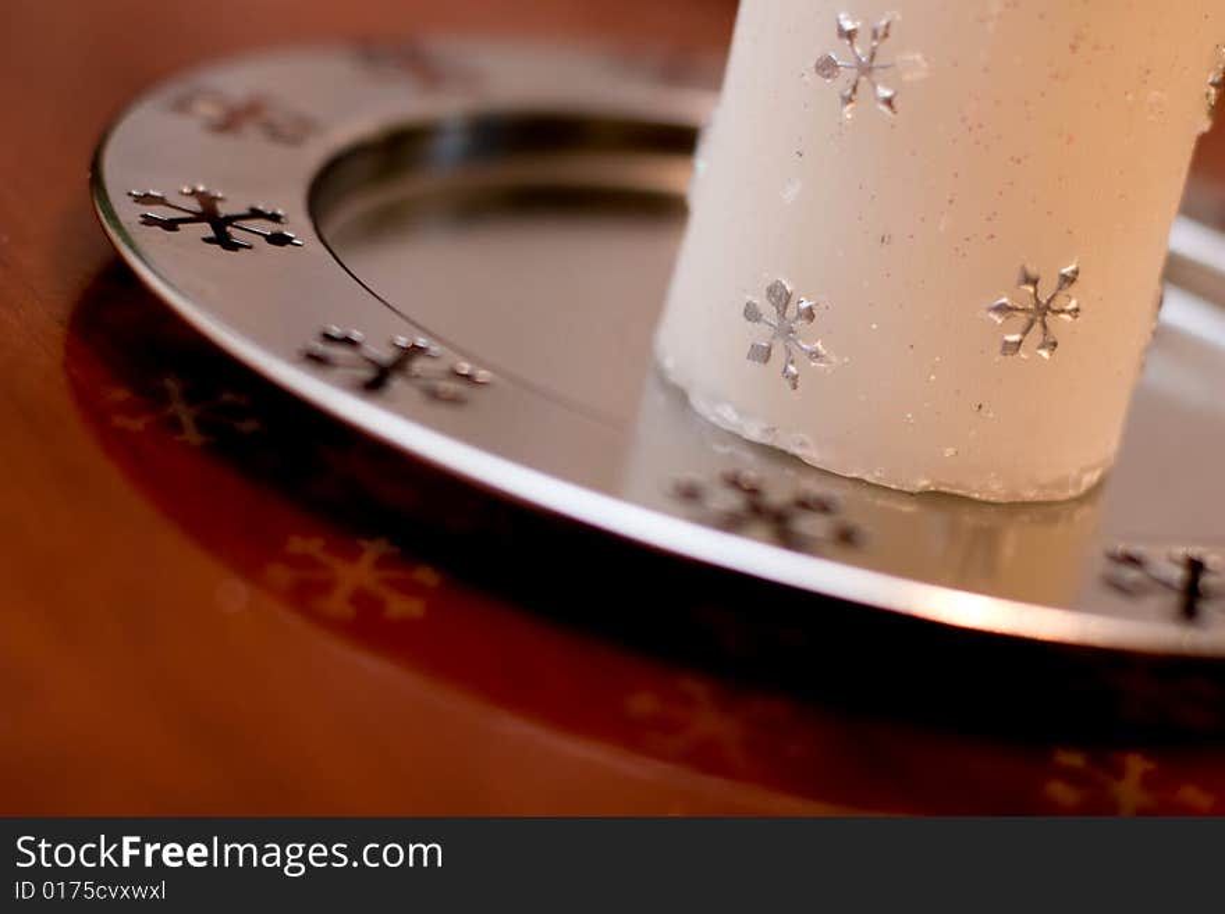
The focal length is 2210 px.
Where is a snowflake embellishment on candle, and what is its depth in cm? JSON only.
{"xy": [785, 331], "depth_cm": 36.2}
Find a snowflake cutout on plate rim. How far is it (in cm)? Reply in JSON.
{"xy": [769, 511], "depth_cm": 33.6}
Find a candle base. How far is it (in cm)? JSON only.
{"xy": [881, 473], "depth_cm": 36.4}
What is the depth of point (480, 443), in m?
0.333
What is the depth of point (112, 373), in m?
0.371
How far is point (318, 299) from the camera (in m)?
0.370
